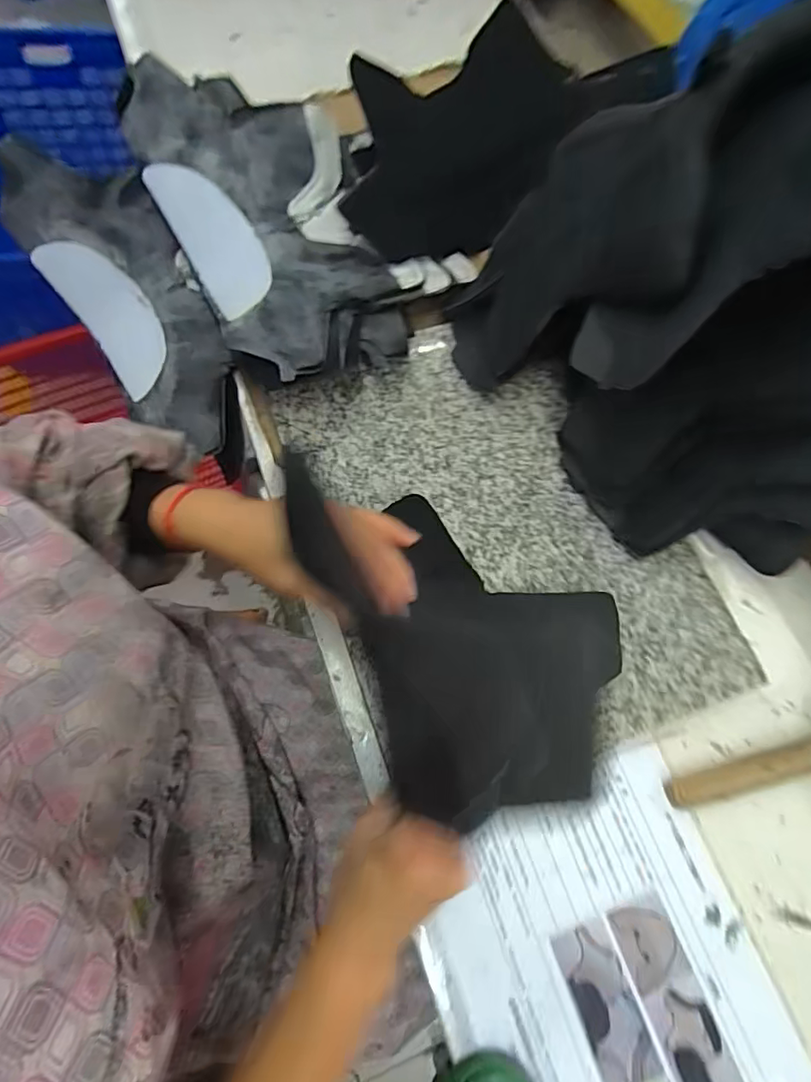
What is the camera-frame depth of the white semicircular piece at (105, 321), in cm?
53.4
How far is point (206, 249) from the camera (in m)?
0.516
